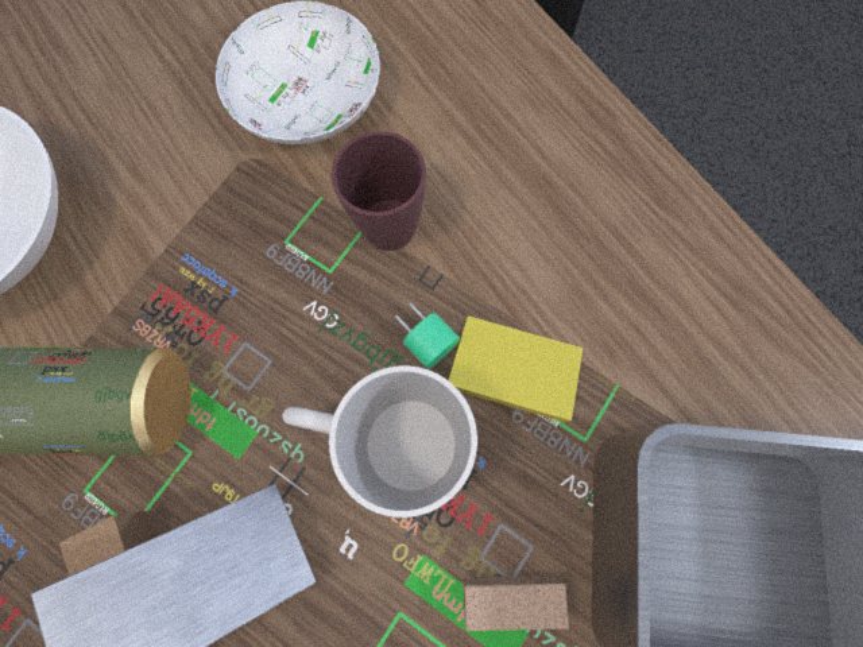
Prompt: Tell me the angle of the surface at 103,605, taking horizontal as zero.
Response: 29 degrees

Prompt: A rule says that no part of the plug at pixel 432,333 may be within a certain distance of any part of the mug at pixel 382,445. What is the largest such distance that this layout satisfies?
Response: 1.6 centimetres

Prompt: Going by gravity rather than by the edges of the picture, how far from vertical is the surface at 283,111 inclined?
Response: 90 degrees

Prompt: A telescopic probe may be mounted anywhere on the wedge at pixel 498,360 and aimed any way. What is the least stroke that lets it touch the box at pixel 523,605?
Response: 9.4 centimetres

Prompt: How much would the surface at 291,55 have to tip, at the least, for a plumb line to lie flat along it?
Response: 59 degrees

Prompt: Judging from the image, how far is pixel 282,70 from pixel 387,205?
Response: 15.0 centimetres

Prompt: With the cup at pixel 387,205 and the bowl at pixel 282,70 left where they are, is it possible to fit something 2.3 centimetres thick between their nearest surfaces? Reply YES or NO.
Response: YES

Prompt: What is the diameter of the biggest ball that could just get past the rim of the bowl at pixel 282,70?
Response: 11.8 centimetres

